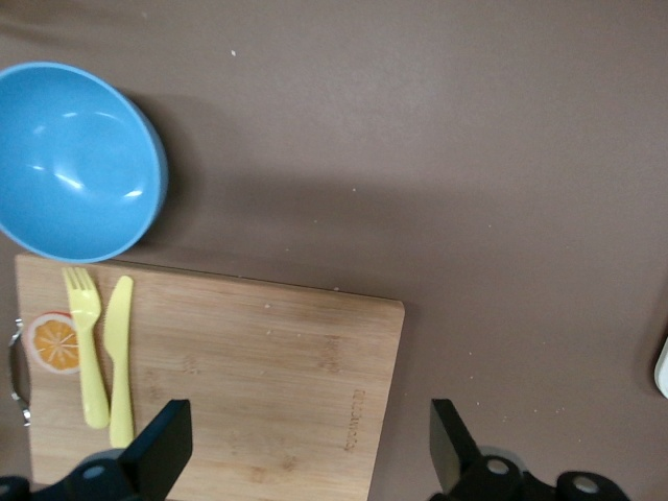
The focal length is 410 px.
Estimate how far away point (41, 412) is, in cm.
37.5
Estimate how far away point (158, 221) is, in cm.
33.8
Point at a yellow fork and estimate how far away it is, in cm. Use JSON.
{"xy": [81, 292], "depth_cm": 33.7}
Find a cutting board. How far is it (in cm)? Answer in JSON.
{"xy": [284, 367], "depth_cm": 35.7}
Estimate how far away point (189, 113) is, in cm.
31.3
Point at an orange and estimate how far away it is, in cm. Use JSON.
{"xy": [52, 334], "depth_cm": 35.0}
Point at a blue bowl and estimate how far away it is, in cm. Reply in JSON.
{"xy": [85, 164], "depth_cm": 31.6}
